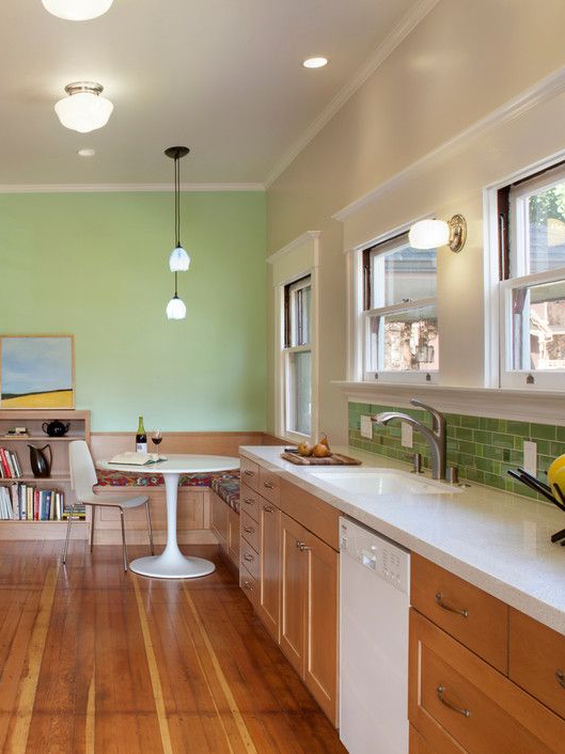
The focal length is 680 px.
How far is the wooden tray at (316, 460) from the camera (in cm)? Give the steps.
Opposite edges: (282, 459), (360, 460)
True span ≈ 36.3 cm
Span in the image = √((360 - 282)² + (460 - 459)²) = 78 px
Distance from the camera = focal length × true span / span in the image = 680 × 36.3 / 78 = 316.5 cm
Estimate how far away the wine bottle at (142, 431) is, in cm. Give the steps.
Opposite edges: (141, 414), (141, 453)
True span ≈ 27.7 cm
Span in the image = 453 - 414 = 39 px
Distance from the camera = focal length × true span / span in the image = 680 × 27.7 / 39 = 483.0 cm
